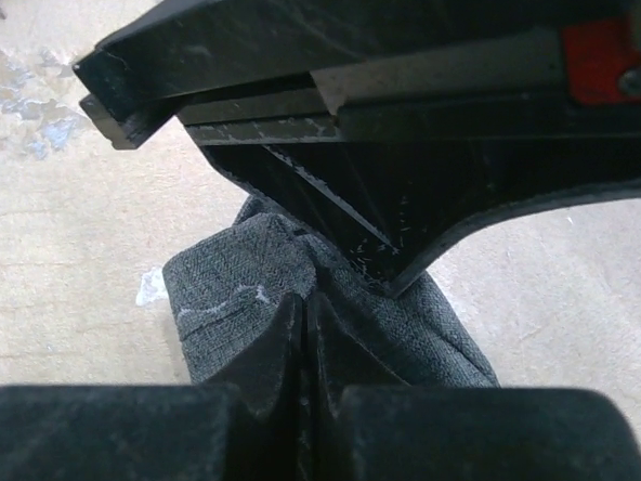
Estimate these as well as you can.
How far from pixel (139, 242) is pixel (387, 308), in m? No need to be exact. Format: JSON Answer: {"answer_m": 0.12}
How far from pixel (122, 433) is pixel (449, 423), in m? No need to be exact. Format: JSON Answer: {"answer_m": 0.02}
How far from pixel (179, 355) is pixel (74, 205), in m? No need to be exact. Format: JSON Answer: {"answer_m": 0.09}
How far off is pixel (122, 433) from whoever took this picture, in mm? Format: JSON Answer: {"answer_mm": 31}
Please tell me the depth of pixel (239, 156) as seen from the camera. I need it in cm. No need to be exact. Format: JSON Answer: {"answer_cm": 11}
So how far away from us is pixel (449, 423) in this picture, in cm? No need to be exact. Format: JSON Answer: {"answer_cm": 3}
